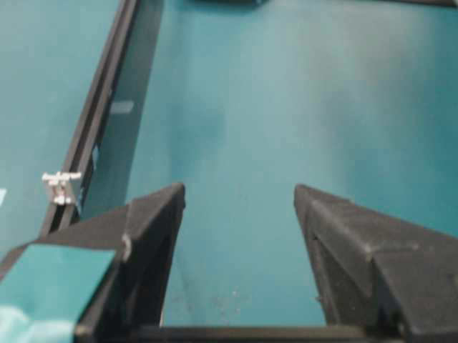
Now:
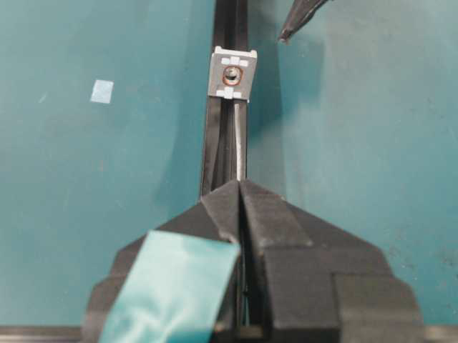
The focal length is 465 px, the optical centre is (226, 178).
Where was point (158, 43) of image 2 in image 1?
[44, 158]
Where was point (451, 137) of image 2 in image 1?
[247, 214]
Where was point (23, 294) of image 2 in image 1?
out of view
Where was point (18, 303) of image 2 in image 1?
out of view
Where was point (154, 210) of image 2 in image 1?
hidden
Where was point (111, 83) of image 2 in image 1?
[5, 190]
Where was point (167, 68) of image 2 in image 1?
hidden
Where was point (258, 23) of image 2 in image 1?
[123, 136]
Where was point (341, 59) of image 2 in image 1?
[179, 159]
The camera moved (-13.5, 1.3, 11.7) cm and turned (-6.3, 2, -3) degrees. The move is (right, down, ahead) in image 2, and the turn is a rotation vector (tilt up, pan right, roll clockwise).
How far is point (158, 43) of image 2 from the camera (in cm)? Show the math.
Match in image 1: (44, 158)
Lens distortion: small
Corrected for the turn = (44, 158) rotated by (6.3, -2, 3) degrees = (25, 95)
Parallax in x = 25 - 158 = -133 px
Pixels from centre = 25 - 226 = -201 px
Depth = (focal length * move right - pixels from centre * move ahead) / parallax = (465 * (-13.5) - (-201) * 11.7) / (-133) = (-6277.5 - (-2351.7)) / (-133) = -3925.8 / (-133) = 29.5 cm
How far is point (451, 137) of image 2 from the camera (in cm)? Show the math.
Match in image 1: (247, 214)
Lens distortion: small
Corrected for the turn = (247, 214) rotated by (6.3, -2, 3) degrees = (230, 163)
Parallax in x = 230 - 451 = -221 px
Pixels from centre = 230 - 226 = 4 px
Depth = (focal length * move right - pixels from centre * move ahead) / parallax = (465 * (-13.5) - 4 * 11.7) / (-221) = (-6277.5 - 46.8) / (-221) = -6324.3 / (-221) = 28.6 cm
